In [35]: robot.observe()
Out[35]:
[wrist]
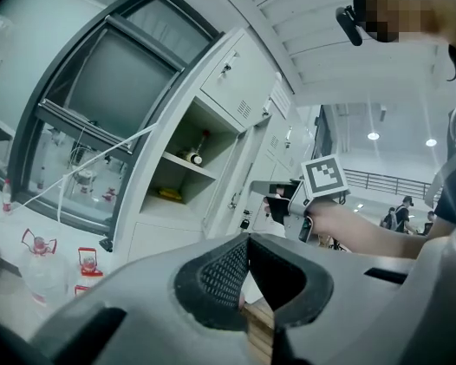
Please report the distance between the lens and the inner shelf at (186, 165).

19.1 in

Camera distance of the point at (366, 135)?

134.6 in

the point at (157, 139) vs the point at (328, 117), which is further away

the point at (328, 117)

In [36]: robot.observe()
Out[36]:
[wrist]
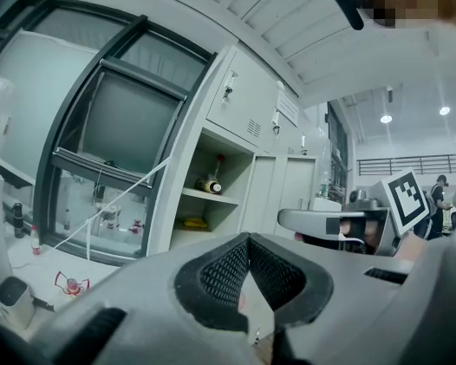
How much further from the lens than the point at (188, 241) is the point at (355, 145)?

156.2 in

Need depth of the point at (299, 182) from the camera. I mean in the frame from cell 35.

8.0 in

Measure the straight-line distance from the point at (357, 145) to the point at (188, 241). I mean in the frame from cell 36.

308.2 in

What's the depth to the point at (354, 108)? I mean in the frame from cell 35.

112.3 in

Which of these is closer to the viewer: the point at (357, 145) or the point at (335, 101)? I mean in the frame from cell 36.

the point at (335, 101)

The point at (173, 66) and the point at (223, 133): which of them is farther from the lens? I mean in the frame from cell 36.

the point at (173, 66)

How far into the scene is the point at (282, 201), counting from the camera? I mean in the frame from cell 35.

10.3 in

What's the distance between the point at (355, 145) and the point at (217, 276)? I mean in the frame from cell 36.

309.8 in

